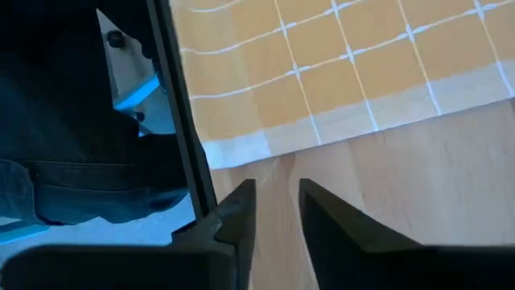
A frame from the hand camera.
Input: which direction should the robot hand go, and how much, to face the cloth @ (320, 72) straight on
Output: right by 30 millimetres, up by 41 millimetres
Input: how far do I still have to push forward to be even with the cloth @ (320, 72)
Output: about 76 millimetres
